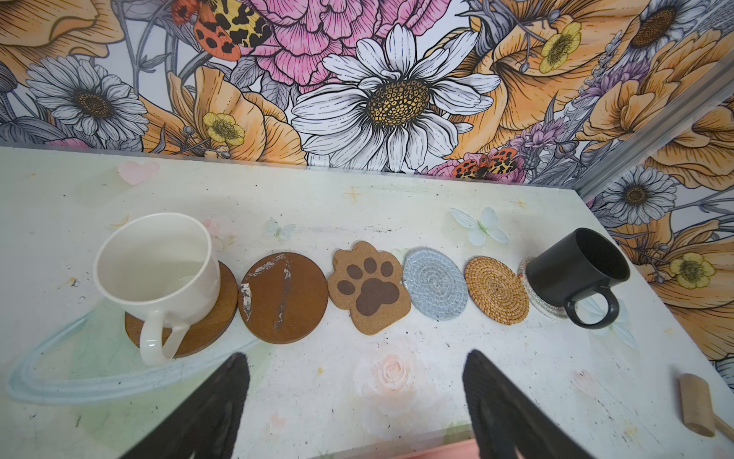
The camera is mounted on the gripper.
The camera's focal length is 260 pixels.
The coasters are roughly 11.4cm across.
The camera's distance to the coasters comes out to 36.0cm.
